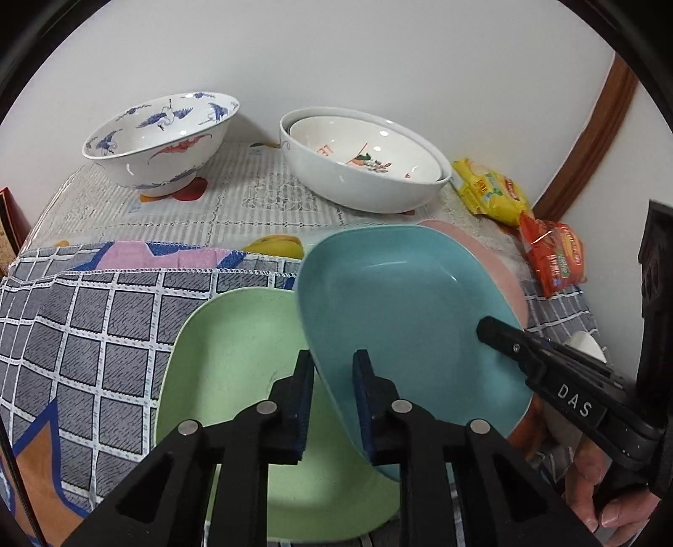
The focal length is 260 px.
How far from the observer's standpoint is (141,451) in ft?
0.341

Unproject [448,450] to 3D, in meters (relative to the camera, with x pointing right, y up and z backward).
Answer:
(0.036, -0.049, -0.063)

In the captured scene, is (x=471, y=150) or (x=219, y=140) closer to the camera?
(x=219, y=140)

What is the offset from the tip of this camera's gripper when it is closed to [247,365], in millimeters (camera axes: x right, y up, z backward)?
(-52, -10, -19)

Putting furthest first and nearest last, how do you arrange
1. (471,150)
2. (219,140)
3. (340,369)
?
(471,150), (219,140), (340,369)

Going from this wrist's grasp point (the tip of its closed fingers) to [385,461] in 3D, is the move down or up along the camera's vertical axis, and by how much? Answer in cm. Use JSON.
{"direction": "down", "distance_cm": 1.7}

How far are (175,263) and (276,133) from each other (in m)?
0.256

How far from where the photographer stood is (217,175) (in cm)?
25.8

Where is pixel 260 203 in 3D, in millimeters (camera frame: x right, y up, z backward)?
(-70, 88, -239)

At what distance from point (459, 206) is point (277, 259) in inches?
11.38

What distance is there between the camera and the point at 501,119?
30.8 centimetres

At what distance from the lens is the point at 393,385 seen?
0.092 m

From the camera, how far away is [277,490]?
0.113m

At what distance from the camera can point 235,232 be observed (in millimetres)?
213

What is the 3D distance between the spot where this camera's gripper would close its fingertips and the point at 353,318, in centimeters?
2.8

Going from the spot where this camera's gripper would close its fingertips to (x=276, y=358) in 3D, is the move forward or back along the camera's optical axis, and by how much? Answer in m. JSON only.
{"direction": "forward", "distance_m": 0.026}

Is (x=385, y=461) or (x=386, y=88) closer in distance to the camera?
(x=385, y=461)

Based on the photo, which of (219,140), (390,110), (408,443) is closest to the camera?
(408,443)

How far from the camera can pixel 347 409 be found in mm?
115

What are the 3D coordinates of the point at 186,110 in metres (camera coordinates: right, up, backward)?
(-0.189, 0.236, -0.233)

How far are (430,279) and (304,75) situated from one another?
30.6 centimetres

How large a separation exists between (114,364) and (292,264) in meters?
0.154

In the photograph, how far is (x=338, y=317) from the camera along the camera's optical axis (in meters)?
0.144

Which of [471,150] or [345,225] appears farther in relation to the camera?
[471,150]

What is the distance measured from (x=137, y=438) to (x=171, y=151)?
215 mm

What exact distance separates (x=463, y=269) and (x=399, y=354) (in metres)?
0.081

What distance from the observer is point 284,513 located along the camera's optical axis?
0.101 metres
